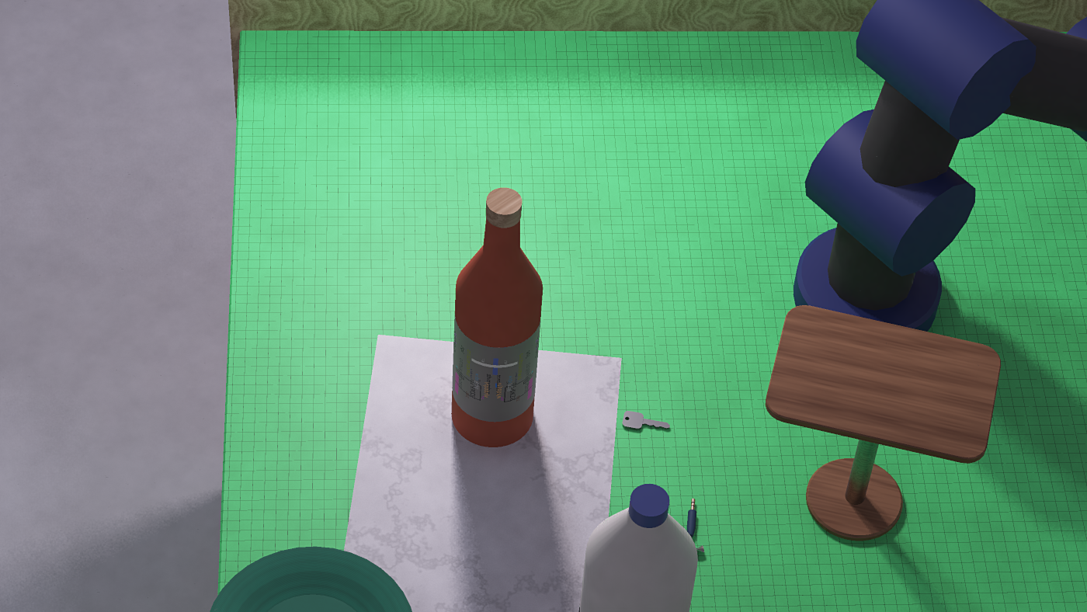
Query: What distance is the bottle located at (496, 332) from the camera at in centimetres? Leave out the unit.
Result: 220
Query: The key located at (640, 421) — depth in centimetres? Leave out the unit.
Result: 235
Query: Find the distance between the plug located at (692, 519) and the camera. Give it in centimetres. Leave out the unit.
Result: 228
Query: what is distance of the point at (883, 105) to the camera
Give it in centimetres. Leave out the unit.
Result: 225
